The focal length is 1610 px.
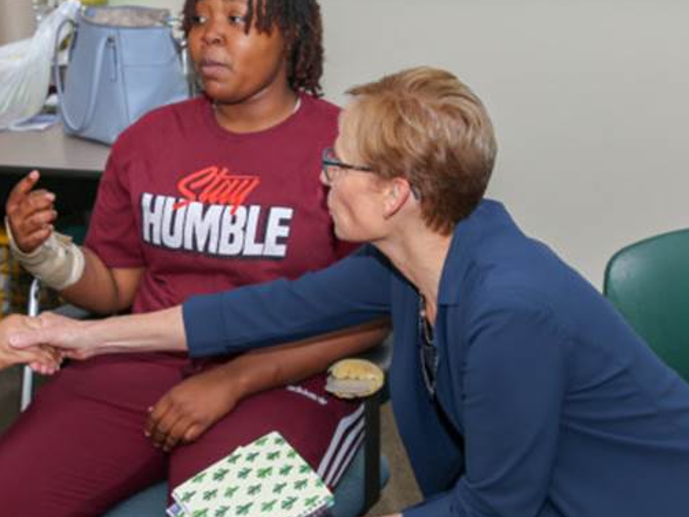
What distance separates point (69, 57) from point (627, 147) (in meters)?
1.43

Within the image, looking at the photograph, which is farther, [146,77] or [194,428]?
[146,77]

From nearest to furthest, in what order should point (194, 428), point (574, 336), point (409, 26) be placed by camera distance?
point (574, 336) → point (194, 428) → point (409, 26)

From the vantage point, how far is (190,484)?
215 centimetres

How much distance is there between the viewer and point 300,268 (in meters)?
2.46

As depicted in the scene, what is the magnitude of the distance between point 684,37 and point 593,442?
2.14 meters

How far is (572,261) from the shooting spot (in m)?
4.17

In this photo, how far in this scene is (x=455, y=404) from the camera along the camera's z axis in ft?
6.60

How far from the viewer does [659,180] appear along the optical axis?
13.1 ft

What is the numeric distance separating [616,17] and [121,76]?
4.23 feet

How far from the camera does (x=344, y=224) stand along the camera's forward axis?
2.02 meters

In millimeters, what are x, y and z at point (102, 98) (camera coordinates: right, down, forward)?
(-498, -331, 3292)

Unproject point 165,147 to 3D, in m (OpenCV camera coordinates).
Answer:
(-0.28, -0.18, 2.54)

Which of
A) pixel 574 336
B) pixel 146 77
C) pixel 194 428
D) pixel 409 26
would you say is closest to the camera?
pixel 574 336

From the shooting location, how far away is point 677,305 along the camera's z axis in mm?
2452

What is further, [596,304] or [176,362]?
[176,362]

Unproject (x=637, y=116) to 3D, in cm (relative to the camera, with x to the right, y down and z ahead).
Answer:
(71, -34, 397)

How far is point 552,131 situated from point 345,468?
1.84 meters

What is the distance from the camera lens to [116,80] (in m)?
3.26

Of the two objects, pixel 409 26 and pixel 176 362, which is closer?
pixel 176 362

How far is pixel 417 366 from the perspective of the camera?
211cm

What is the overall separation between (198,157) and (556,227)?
5.88ft

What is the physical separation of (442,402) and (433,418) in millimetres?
75
